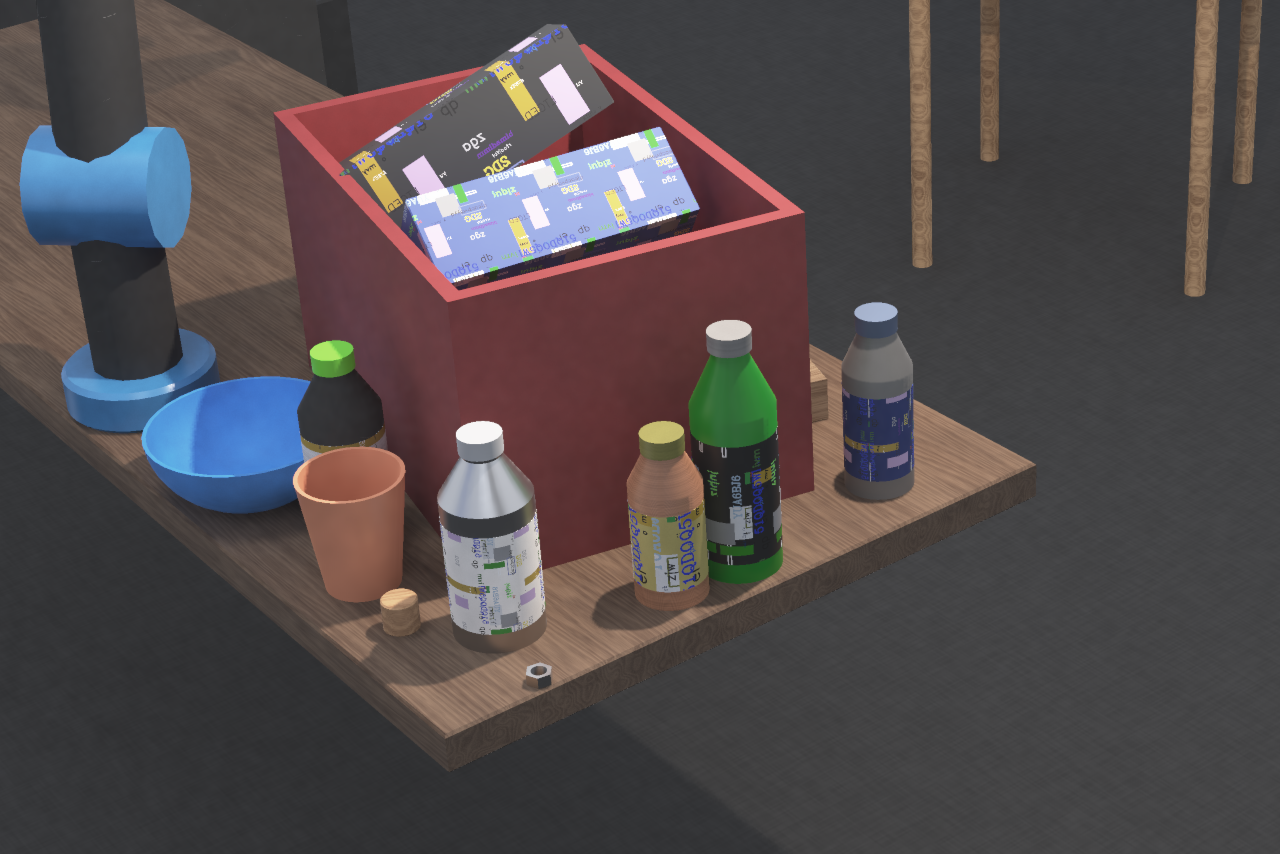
The cup located at x=355, y=519 is at a depth of one hundred seventy-three centimetres.
The photo places the box located at x=483, y=122 at a depth of one hundred eighty-eight centimetres.
The photo places the cylinder located at x=400, y=612 at a depth of one hundred seventy-two centimetres.
The camera is separated from the spot at x=610, y=395 by one hundred seventy-five centimetres.
Taking the spot at x=564, y=366 as the reference, the spot at x=216, y=793 is farther away by ninety-two centimetres.
The spot at x=1203, y=4 sits three hundred twenty-eight centimetres from the camera.
The spot at x=793, y=24 sits deeper in the scene than the spot at x=962, y=790, by one hundred ninety-one centimetres.
